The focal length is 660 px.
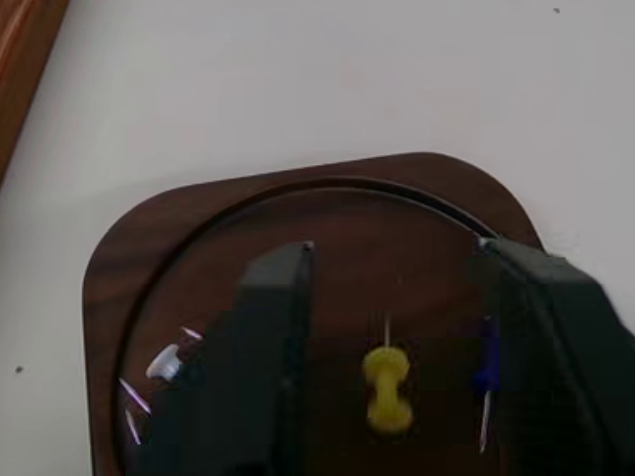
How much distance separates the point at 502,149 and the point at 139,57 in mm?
99

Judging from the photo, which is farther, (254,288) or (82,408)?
(82,408)

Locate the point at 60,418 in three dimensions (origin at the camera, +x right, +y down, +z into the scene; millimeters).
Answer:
(-48, 34, 124)

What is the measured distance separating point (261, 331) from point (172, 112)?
106 mm

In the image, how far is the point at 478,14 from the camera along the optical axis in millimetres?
197

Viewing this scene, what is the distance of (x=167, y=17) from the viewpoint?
0.182 meters

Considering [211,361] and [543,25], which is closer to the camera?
[211,361]

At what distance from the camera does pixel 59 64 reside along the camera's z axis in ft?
0.556

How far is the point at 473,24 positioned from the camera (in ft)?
0.636

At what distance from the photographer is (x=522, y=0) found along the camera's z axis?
202 millimetres

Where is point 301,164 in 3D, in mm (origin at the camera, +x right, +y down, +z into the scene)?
(-4, -18, 161)

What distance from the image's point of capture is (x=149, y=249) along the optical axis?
133 mm

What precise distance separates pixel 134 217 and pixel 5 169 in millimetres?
37

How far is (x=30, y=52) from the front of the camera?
160 mm

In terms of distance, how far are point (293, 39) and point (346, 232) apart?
0.234ft

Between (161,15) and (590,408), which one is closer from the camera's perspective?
(590,408)

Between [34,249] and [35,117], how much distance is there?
0.125 ft

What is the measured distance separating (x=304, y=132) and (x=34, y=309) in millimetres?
75

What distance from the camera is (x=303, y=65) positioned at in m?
0.178

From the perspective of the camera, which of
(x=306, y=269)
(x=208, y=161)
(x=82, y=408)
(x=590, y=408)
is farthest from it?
(x=208, y=161)

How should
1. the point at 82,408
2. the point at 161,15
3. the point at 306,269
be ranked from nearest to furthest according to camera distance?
1. the point at 306,269
2. the point at 82,408
3. the point at 161,15

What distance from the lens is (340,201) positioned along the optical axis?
0.472ft

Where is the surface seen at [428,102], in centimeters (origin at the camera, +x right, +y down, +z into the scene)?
(3.0, -3.7, 17.6)
